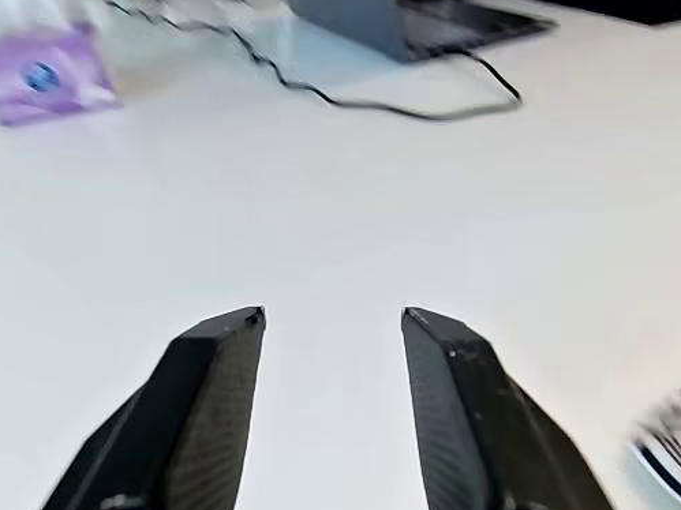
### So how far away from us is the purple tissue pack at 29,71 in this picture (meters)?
Around 0.413 m

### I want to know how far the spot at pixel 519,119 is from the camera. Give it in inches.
Around 15.2 in

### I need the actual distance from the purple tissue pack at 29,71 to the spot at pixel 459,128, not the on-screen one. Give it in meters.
Around 0.405 m

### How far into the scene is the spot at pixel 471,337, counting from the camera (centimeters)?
Around 7.3 cm

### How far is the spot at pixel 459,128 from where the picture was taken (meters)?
Around 0.377 m

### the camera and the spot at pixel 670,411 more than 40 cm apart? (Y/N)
N

